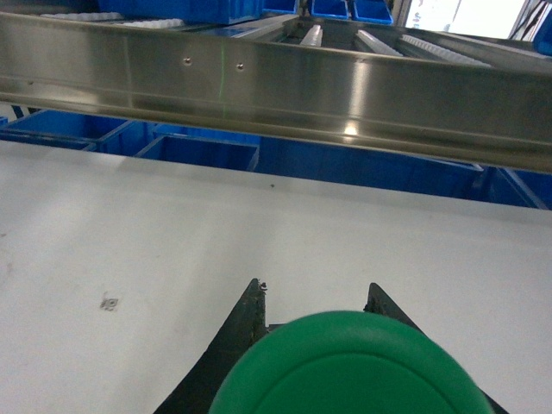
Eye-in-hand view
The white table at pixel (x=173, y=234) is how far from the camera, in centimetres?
Roughly 37.7 cm from the viewpoint.
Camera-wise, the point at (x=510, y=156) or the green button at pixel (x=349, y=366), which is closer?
Looks like the green button at pixel (x=349, y=366).
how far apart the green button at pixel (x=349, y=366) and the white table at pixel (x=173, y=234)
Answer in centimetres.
They're about 34.2 cm apart.
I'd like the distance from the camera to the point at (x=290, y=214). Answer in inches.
Maybe 16.4 in.
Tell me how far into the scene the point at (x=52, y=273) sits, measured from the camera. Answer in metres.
Its depth is about 0.326 m.
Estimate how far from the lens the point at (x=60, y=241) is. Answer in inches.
About 14.1 in.
